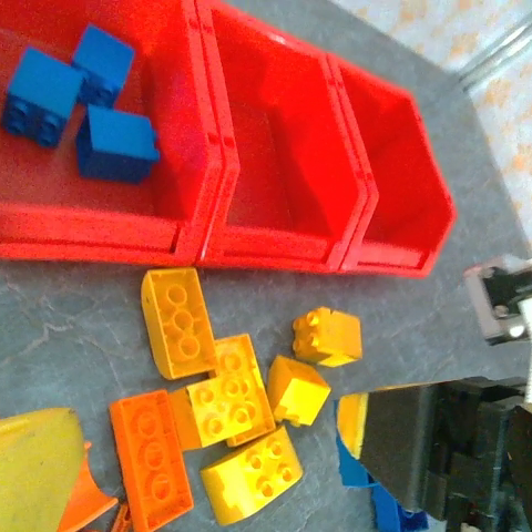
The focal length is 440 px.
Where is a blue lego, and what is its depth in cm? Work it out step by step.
Location: (43, 88)
Edge pixels: (24, 136), (57, 60)
Apparent span = √((57 - 24)² + (136 - 60)²) = 83 px
Real span ≈ 4.9 cm
Depth = focal length × real span / apparent span = 440 × 4.9 / 83 = 26.0 cm
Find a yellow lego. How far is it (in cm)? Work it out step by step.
Location: (253, 476)
Edge pixels: (210, 500), (295, 454)
Apparent span = √((295 - 210)² + (500 - 454)²) = 97 px
Real span ≈ 5.7 cm
Depth = focal length × real span / apparent span = 440 × 5.7 / 97 = 25.9 cm
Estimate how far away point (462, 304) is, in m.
0.494
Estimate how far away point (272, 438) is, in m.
0.266
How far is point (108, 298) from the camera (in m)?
0.257
